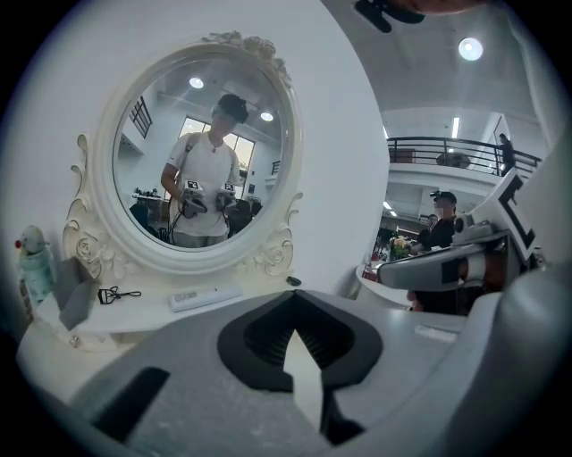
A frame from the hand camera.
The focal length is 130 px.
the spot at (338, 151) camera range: 0.589 meters
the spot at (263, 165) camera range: 0.393 meters
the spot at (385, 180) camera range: 1.345 meters
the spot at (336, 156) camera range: 0.587 meters
